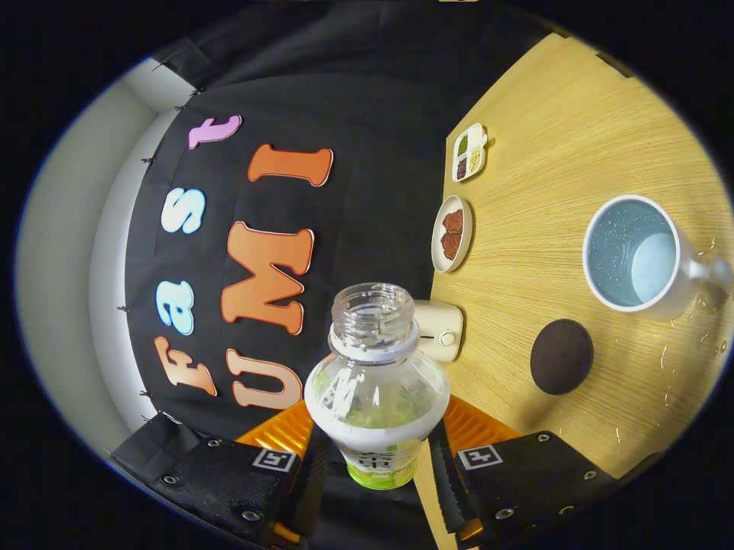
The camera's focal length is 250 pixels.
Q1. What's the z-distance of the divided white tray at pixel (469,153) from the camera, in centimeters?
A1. 46.4 cm

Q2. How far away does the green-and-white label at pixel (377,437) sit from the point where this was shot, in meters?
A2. 0.076 m

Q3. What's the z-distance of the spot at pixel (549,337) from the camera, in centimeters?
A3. 20.2 cm

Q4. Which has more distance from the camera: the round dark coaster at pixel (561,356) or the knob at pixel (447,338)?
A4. The knob

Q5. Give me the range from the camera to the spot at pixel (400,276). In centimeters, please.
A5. 68.4 cm

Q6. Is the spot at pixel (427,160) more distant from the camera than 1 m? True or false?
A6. False

